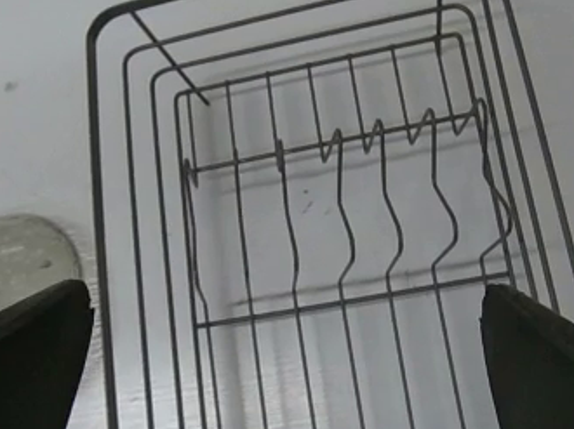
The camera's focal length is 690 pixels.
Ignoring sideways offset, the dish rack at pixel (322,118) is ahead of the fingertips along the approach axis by 28.9 cm.
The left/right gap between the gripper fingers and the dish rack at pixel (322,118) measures 1.3 cm to the right.
